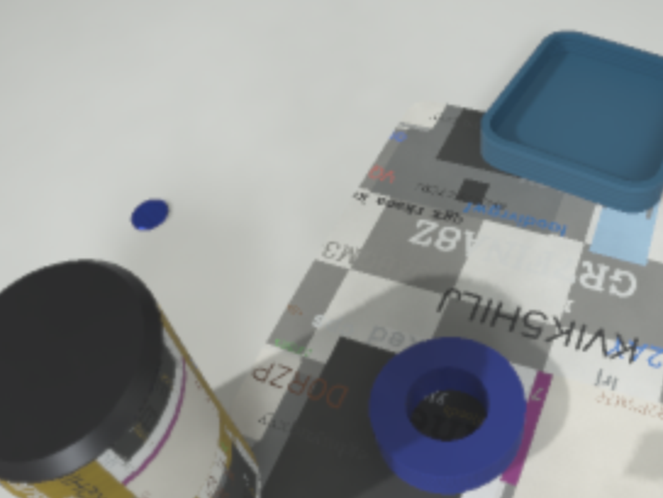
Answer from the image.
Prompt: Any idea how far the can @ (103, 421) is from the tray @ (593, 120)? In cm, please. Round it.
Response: The segment joining the can @ (103, 421) and the tray @ (593, 120) has a length of 30 cm.

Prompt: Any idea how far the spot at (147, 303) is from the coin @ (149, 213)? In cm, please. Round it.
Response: The segment joining the spot at (147, 303) and the coin @ (149, 213) has a length of 19 cm.

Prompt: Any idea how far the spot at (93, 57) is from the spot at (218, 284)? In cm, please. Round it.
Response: The segment joining the spot at (93, 57) and the spot at (218, 284) has a length of 26 cm.

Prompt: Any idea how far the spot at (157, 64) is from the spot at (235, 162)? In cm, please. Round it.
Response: The segment joining the spot at (157, 64) and the spot at (235, 162) has a length of 14 cm.

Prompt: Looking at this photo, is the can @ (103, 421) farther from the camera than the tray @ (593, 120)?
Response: no

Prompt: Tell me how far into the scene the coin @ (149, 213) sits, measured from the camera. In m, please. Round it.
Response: The camera is separated from the coin @ (149, 213) by 0.38 m.

